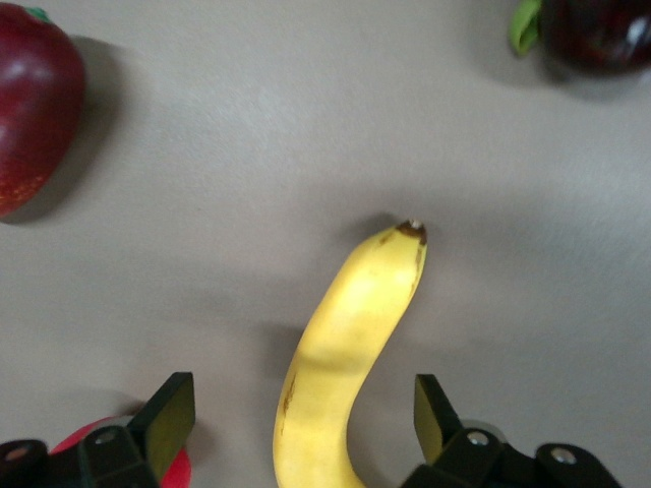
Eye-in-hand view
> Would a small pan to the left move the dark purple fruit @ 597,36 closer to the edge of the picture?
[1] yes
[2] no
1
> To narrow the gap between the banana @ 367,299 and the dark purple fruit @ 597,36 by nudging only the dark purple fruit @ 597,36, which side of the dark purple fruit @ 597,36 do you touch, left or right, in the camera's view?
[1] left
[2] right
2
